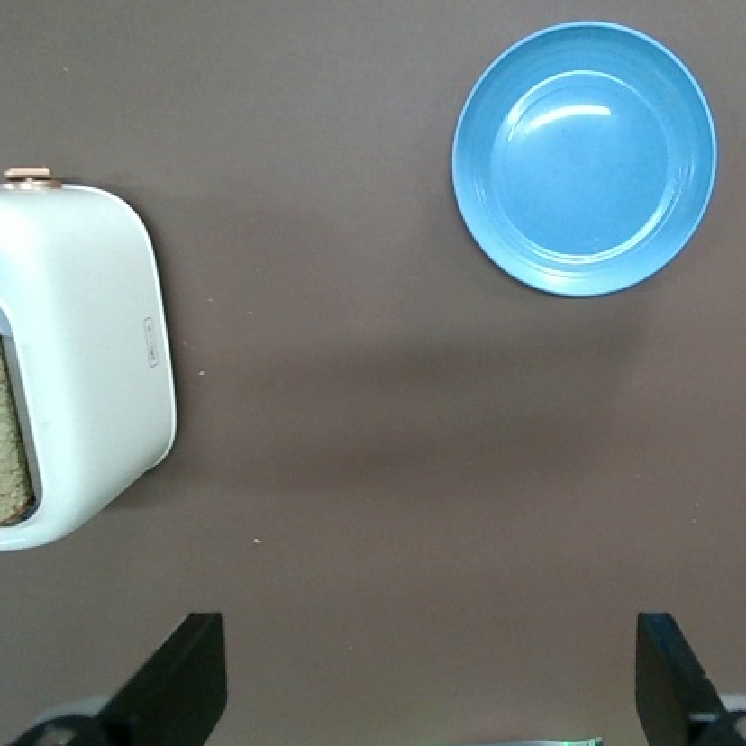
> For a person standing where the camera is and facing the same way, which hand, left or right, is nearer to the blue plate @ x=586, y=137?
Right
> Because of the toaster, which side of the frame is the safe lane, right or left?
Right
